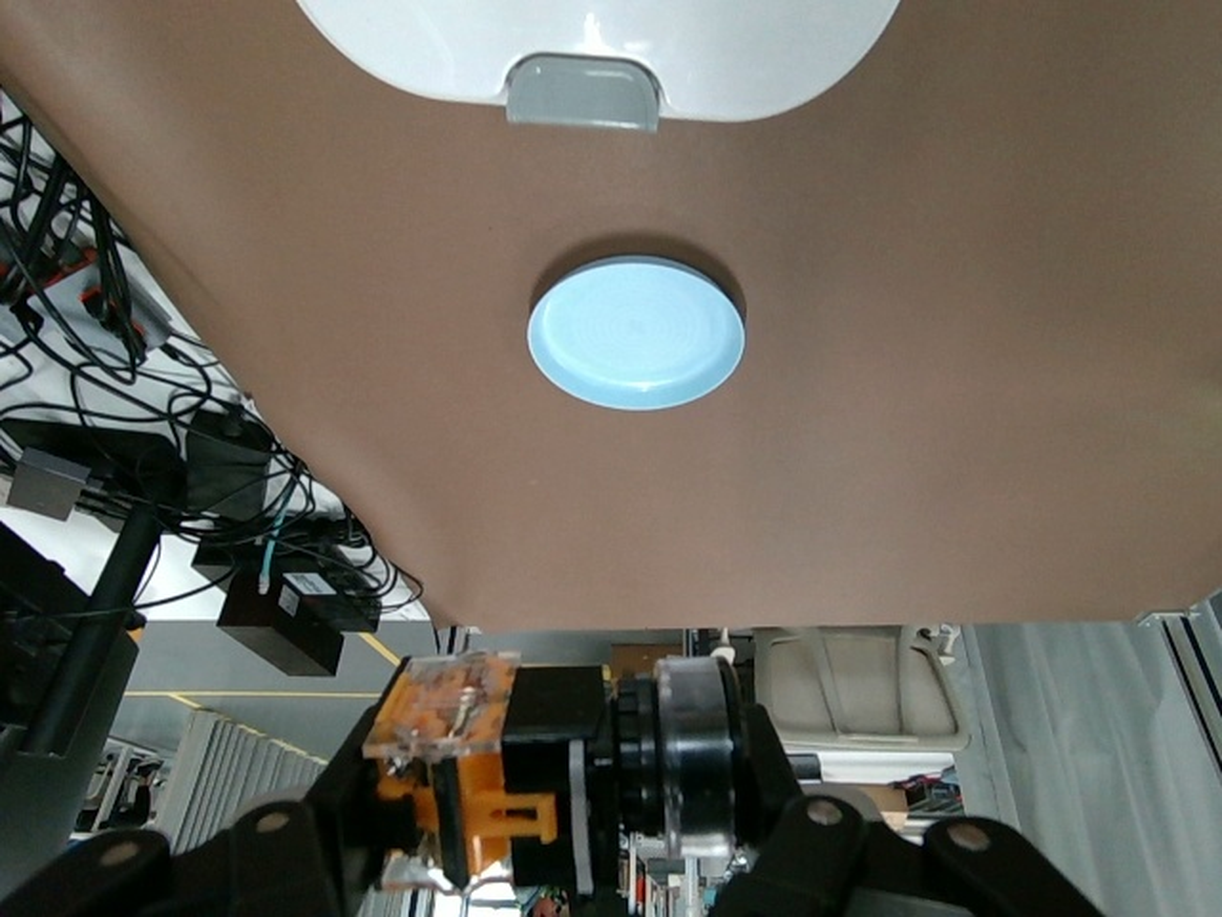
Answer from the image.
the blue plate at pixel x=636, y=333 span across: 18.6 cm
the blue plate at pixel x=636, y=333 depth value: 64.9 cm
